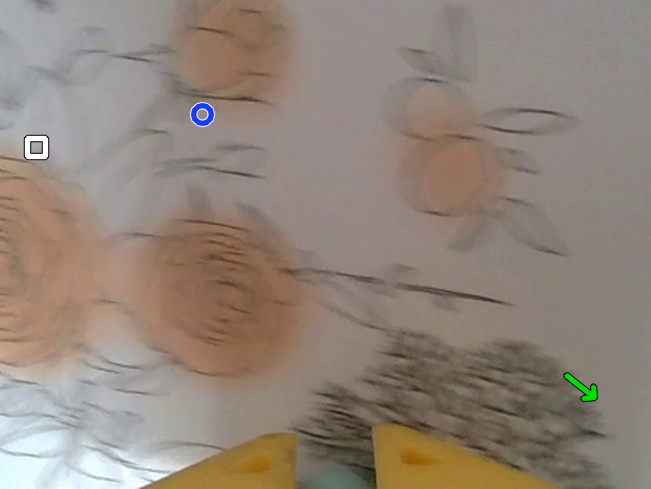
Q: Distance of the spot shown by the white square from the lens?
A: 4.1 inches
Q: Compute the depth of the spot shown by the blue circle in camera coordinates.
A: 3.8 inches
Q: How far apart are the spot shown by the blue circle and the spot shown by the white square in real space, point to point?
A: 1.2 inches
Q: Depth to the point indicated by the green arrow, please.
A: 3.5 inches
